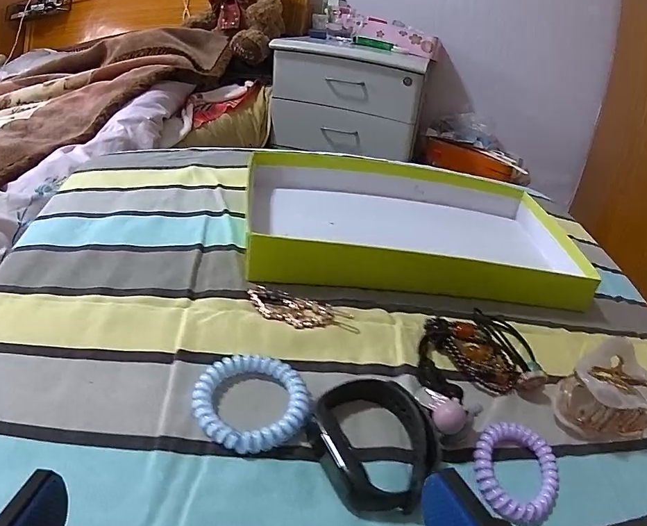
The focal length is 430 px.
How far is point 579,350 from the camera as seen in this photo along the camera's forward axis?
0.267m

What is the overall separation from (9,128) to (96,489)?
3.035 feet

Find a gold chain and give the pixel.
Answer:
(295, 309)

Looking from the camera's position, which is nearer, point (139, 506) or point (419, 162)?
point (139, 506)

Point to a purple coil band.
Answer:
(515, 472)

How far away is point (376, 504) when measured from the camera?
146 mm

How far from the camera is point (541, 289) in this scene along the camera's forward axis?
292 millimetres

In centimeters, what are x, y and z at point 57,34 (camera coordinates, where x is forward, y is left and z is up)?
(156.0, 117.4, 119.1)

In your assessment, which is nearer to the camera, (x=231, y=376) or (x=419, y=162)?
(x=231, y=376)

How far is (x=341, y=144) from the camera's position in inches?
44.69

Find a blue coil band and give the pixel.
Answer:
(251, 403)

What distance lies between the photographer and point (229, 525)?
0.137 metres

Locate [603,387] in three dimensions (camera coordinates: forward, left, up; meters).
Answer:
(0.186, -0.153, -0.055)

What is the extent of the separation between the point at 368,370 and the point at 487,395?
0.231 feet

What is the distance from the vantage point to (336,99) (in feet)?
3.514

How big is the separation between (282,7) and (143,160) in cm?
102.3

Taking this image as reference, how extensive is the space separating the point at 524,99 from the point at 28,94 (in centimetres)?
155.4

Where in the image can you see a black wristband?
[371, 455]

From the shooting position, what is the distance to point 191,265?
26.9 cm

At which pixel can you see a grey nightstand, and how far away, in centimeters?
(347, 97), 106.1 centimeters

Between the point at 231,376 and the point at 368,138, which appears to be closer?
the point at 231,376

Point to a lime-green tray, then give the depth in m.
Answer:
[416, 271], 0.272 m

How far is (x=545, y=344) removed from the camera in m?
0.263
